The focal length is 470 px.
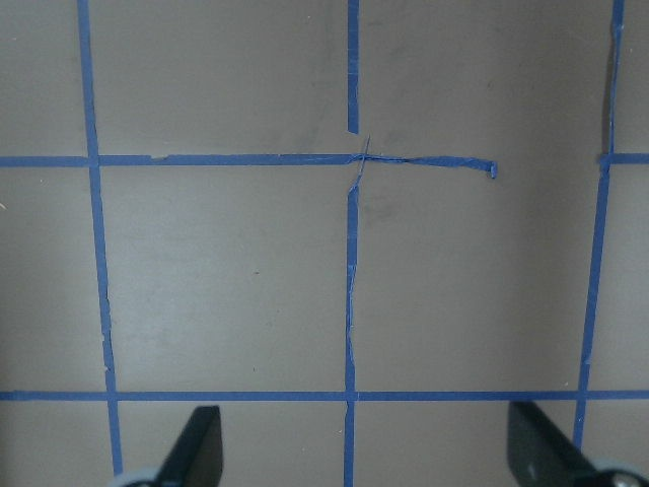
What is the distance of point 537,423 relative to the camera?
0.13 metres

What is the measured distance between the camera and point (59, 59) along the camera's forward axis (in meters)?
0.43

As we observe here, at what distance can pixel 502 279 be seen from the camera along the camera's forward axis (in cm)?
46.1

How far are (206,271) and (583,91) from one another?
0.39 metres

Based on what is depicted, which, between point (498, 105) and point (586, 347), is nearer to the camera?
point (498, 105)

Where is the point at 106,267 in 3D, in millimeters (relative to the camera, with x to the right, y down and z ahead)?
(-214, 21, 460)

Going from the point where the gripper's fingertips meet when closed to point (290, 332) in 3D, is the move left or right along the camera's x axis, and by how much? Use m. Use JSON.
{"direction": "left", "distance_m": 0.048}

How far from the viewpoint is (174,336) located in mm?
472

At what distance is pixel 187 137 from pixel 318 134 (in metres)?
0.12

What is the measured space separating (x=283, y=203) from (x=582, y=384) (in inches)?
13.94

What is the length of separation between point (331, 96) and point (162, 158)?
168mm

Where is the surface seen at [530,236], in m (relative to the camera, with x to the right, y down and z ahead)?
(0.197, -0.008, 0.454)

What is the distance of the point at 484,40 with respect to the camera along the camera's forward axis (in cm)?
42.2

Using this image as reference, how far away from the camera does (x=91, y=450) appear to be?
49.5 centimetres

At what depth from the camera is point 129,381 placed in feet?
1.58

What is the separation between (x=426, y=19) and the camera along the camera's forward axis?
42.0 cm

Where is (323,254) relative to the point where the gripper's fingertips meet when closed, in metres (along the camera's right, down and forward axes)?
(-0.014, -0.049, 0.297)

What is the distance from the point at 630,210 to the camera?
1.471 feet

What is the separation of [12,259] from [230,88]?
271 millimetres

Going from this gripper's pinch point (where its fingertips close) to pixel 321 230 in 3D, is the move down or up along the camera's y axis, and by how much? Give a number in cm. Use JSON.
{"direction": "up", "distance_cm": 7.2}

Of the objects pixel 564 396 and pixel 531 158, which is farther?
pixel 564 396

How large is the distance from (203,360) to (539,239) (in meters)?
0.35

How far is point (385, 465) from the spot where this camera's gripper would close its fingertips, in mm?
381

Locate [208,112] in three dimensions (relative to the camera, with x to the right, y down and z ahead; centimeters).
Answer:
(-10.9, -12.3, 43.5)
